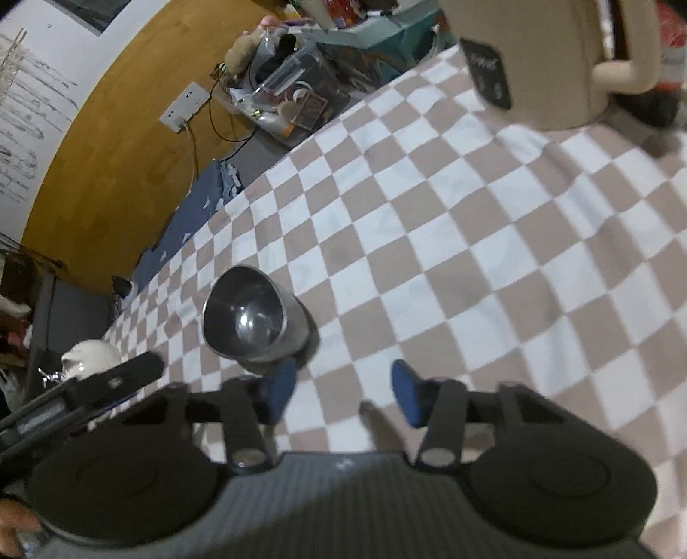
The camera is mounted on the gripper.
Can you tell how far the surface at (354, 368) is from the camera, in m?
The surface at (354, 368) sits about 0.238 m away.

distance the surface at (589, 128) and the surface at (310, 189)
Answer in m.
~0.294 m

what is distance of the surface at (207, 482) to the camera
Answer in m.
Maybe 0.048 m.

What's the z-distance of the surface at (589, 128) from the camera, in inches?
7.2 in from the camera.

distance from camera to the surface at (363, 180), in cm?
Around 30.0 cm.

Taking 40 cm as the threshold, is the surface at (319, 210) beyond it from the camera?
no

